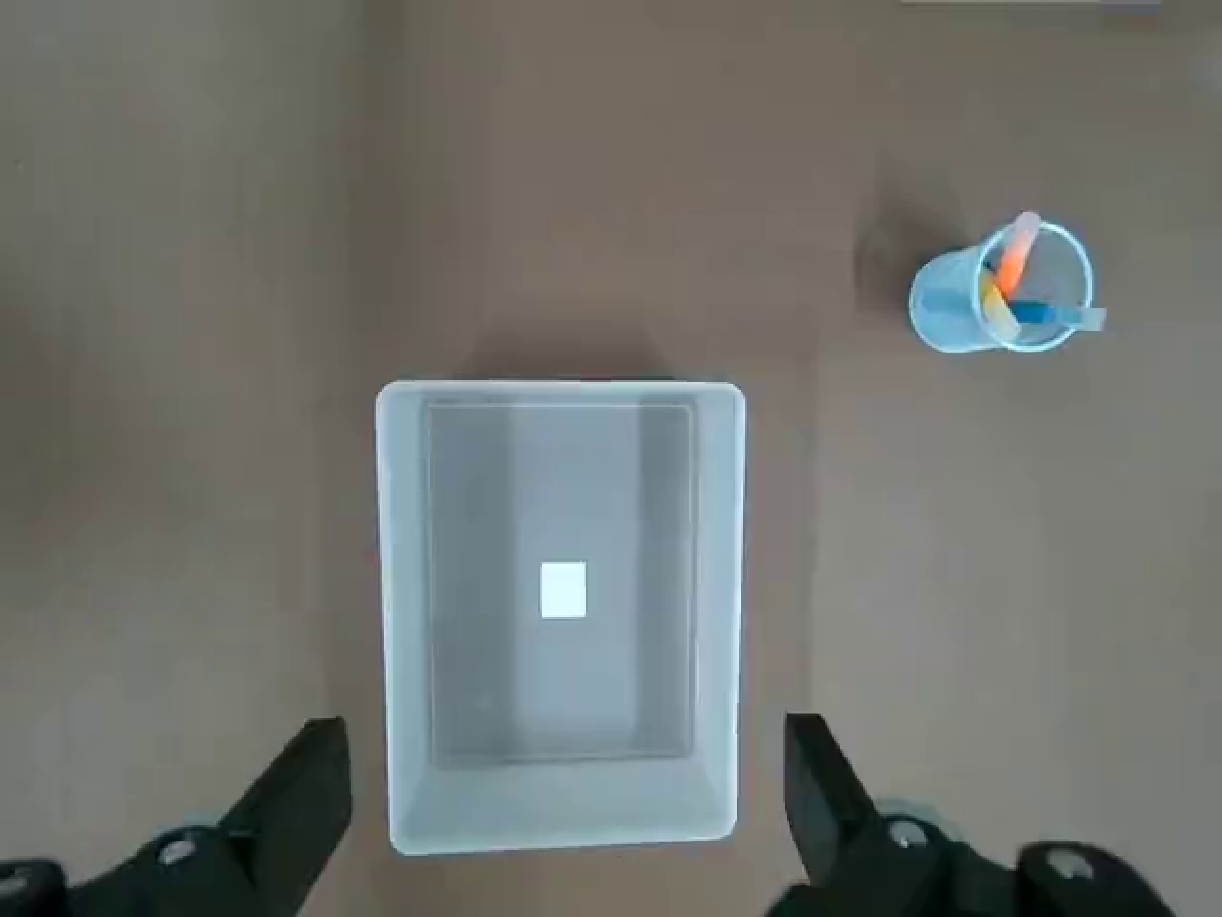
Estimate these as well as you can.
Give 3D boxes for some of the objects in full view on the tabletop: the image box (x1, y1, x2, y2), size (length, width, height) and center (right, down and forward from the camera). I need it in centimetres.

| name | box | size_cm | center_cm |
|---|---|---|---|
| white plastic tray | [376, 382, 745, 854] | [32.5, 24.7, 8.9] | [-3.3, 10.7, 55.0] |

